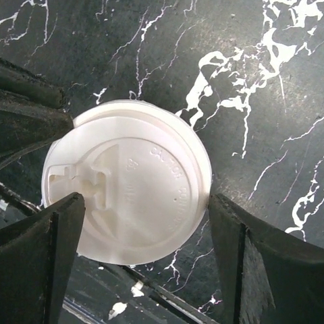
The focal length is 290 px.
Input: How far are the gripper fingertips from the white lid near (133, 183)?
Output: 0.011 m
